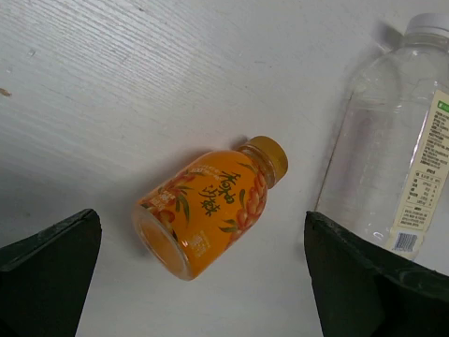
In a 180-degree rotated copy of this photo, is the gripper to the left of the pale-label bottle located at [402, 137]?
no
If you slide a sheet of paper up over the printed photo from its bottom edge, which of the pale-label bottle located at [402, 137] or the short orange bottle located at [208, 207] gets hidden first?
the short orange bottle
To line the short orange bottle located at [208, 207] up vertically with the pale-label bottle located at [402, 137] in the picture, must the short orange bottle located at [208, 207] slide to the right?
yes
